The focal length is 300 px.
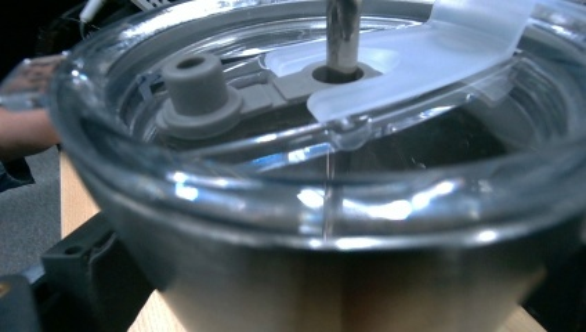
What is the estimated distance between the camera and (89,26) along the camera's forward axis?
27.6 cm
